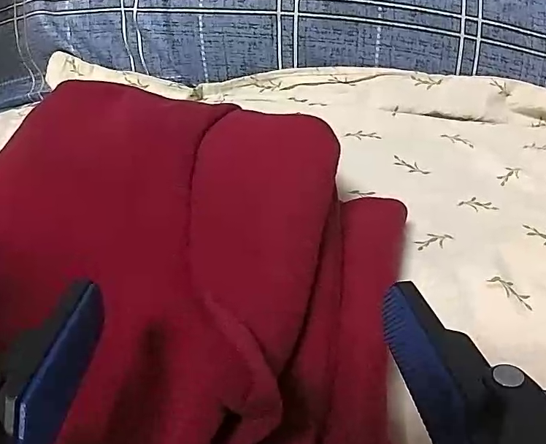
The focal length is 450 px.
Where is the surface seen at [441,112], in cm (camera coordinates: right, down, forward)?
(13.6, -8.3, 33.2)

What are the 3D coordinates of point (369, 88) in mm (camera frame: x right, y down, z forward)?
(80, -106, 345)

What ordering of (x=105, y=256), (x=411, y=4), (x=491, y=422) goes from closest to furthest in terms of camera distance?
1. (x=491, y=422)
2. (x=105, y=256)
3. (x=411, y=4)

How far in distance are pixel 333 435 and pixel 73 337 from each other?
3.09 inches

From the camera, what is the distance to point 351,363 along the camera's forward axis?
5.54 inches

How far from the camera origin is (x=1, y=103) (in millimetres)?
435

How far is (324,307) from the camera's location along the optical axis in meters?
0.146

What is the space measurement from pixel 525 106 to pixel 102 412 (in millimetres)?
366

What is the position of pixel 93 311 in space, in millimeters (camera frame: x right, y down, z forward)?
(-44, 23, 103)

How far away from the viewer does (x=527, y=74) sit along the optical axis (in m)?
0.319

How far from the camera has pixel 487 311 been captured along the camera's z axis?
0.185 meters

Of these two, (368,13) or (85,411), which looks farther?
(368,13)

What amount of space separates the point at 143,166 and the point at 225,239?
5.7 centimetres

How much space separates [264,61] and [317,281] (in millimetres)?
269

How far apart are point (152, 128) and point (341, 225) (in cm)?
9.7

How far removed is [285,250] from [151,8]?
309 mm

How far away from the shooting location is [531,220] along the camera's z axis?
0.227 metres

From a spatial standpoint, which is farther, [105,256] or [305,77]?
[305,77]

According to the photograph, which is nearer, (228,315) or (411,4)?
(228,315)

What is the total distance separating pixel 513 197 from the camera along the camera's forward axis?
0.824ft

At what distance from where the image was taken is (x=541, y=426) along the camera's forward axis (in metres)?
0.063

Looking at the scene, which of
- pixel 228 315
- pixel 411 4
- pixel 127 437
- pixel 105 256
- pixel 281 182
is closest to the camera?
pixel 127 437

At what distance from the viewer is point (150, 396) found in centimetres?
10.9
